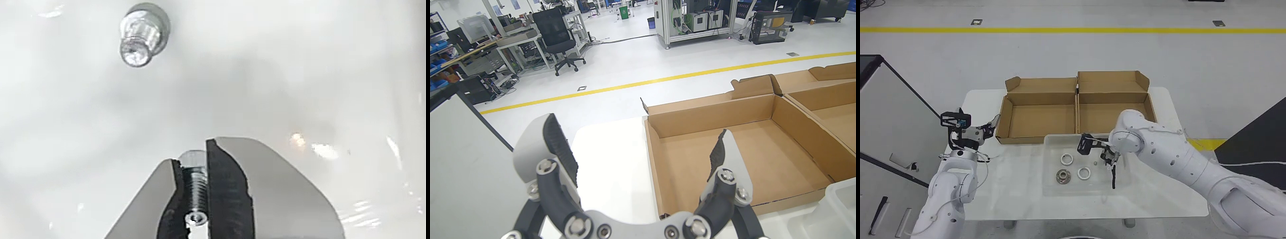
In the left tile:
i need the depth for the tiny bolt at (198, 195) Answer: 124 millimeters.
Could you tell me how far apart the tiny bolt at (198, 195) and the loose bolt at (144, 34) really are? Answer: 44 millimeters.
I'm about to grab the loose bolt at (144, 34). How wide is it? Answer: 13 millimeters.
